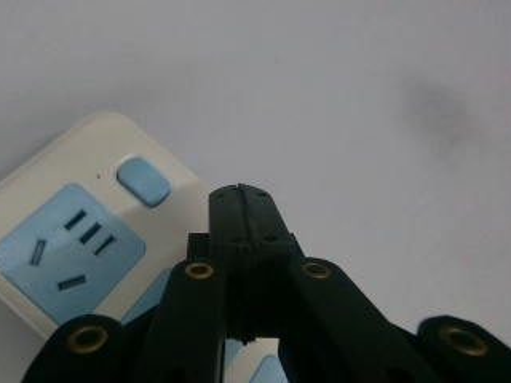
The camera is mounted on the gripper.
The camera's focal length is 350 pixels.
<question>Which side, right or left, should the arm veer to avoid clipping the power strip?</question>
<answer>right</answer>
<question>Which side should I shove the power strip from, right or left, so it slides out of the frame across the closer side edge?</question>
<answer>right</answer>
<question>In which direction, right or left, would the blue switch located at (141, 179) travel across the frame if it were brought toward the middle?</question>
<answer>right</answer>
